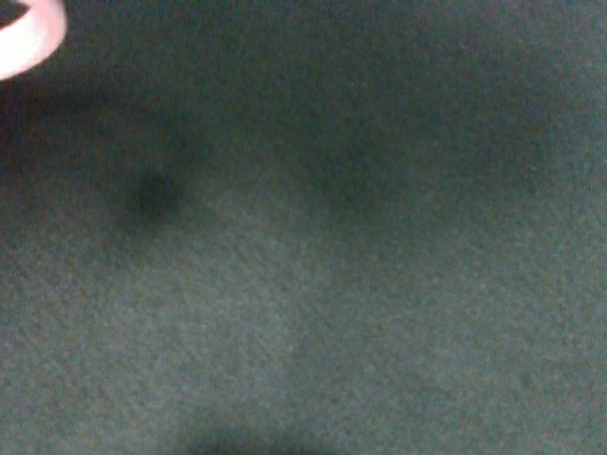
Measured from the camera, the spot at pixel 223,291 is 137 mm away.
Measured from the camera, the spot at pixel 45,384 is 138 mm away.
Measured from the camera, the spot at pixel 453,428 is 135 mm away.
Measured from the camera, the spot at pixel 154,132 is 137 mm away.
Measured from the camera, the spot at pixel 486,379 is 135 mm away.
Measured from the camera, the spot at pixel 504,230 is 135 mm away.
The estimated distance from the spot at pixel 223,291 to the spot at pixel 504,230 is 67 mm.
